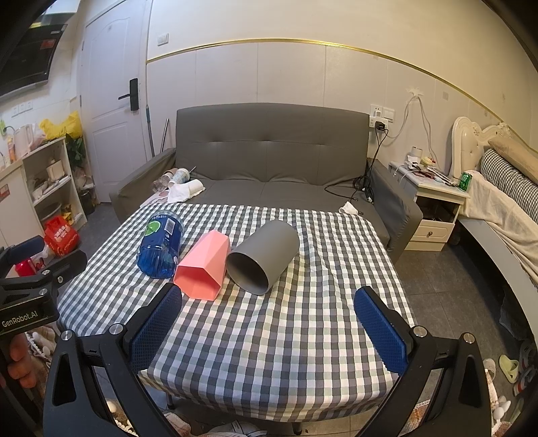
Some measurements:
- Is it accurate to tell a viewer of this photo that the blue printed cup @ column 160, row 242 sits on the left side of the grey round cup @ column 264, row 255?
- Yes
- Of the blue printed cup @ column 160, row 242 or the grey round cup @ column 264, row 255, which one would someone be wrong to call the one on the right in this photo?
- The blue printed cup
